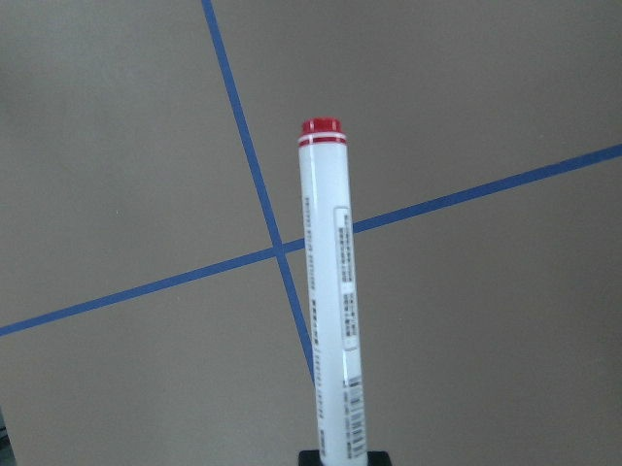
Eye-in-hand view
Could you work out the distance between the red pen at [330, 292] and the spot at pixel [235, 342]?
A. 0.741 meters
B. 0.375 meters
B
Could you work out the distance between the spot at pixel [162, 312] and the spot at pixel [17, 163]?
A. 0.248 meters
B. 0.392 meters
A
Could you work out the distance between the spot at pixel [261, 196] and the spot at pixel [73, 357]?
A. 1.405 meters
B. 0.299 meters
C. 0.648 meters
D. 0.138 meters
B
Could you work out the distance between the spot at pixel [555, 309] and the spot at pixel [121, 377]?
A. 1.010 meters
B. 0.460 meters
B
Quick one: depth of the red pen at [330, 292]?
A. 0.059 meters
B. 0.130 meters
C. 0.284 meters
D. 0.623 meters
B
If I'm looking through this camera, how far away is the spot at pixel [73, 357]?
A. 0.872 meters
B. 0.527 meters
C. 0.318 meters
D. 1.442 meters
B
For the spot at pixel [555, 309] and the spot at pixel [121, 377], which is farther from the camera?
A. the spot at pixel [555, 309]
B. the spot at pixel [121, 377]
B
